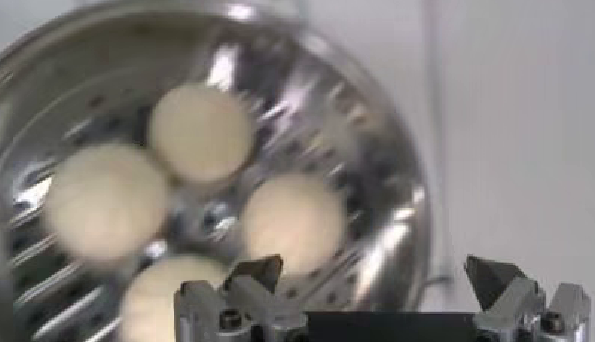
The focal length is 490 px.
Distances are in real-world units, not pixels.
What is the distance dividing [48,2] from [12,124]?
0.991ft

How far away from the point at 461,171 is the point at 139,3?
0.414 metres

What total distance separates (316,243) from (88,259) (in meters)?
0.148

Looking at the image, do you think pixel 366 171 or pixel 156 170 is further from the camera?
pixel 366 171

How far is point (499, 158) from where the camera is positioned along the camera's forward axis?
0.519 meters

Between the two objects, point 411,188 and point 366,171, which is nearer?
point 411,188

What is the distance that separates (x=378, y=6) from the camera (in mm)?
737

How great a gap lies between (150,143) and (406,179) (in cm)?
19.0

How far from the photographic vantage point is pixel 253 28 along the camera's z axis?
38.7 centimetres

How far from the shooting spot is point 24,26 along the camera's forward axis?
22.17 inches

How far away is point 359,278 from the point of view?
15.04 inches

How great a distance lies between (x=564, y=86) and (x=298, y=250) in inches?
11.73

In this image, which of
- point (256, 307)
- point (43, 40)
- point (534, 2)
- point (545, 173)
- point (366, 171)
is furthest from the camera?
point (534, 2)

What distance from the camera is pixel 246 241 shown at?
36.5 centimetres

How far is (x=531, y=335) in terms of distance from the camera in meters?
0.151

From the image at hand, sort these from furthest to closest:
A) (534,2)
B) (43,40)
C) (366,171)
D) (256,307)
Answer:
(534,2)
(366,171)
(43,40)
(256,307)

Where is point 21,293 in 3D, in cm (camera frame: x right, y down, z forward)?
(-16.8, 7.5, 32.2)

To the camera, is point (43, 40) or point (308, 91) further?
point (308, 91)

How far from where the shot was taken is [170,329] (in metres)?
0.295

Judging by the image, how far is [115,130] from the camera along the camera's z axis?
0.385 metres

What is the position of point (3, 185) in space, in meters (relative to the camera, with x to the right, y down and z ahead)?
(-0.191, 0.009, 0.342)

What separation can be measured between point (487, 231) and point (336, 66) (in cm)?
27.3

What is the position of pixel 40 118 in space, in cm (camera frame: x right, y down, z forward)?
(-18.1, -3.8, 36.7)
